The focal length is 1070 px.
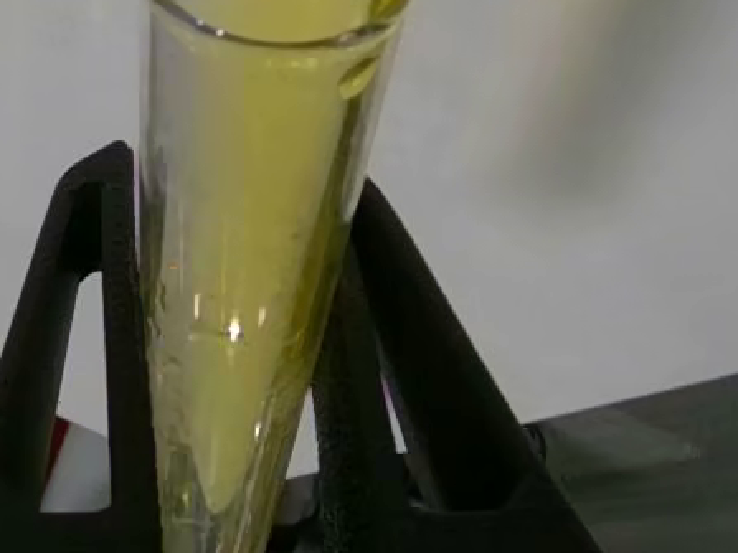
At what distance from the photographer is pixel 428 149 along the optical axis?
22.9 cm

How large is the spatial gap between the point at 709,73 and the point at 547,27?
0.028 metres

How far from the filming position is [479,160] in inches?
9.02

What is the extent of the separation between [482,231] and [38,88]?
0.107 metres

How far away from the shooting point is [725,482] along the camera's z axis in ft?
7.521

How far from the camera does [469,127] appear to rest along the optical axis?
0.220 metres

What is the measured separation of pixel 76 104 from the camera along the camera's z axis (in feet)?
0.787

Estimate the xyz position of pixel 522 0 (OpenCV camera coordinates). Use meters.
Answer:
(0.025, -0.047, 0.187)

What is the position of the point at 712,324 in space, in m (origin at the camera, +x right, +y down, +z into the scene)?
(0.076, 0.010, 0.266)

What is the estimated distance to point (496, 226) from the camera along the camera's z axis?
0.819ft

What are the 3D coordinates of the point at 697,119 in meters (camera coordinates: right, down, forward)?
(0.057, -0.028, 0.206)

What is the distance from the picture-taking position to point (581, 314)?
276 millimetres

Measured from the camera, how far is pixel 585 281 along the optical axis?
262 millimetres

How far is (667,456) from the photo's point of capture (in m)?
2.240
